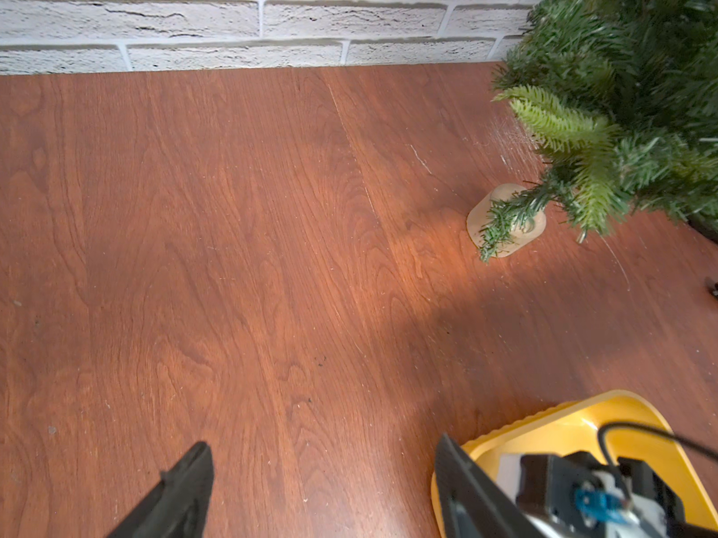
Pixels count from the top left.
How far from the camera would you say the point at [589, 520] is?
approximately 19.0 cm

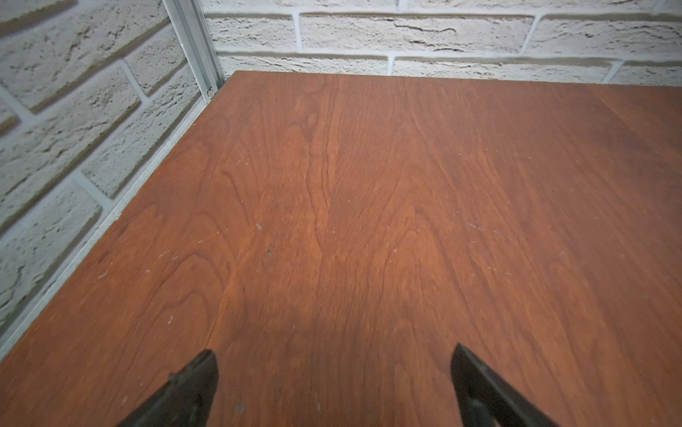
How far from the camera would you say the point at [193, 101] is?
approximately 37.0 cm

